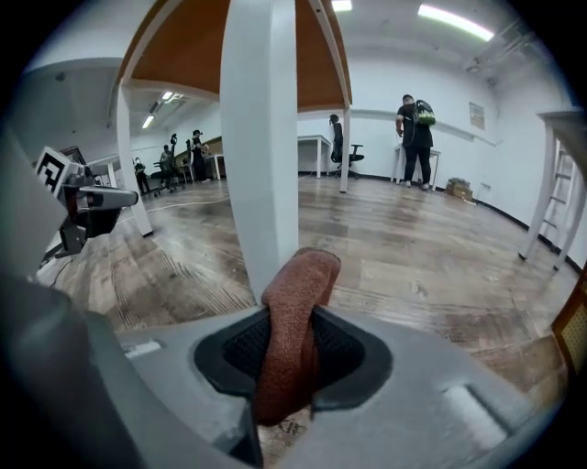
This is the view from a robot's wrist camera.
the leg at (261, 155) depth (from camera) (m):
0.090
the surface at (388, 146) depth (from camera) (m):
2.213
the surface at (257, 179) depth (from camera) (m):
0.101
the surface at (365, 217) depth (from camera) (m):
0.555
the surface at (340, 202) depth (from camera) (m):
0.767
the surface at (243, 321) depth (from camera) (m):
0.075
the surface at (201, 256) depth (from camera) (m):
0.324
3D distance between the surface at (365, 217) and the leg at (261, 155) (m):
0.567
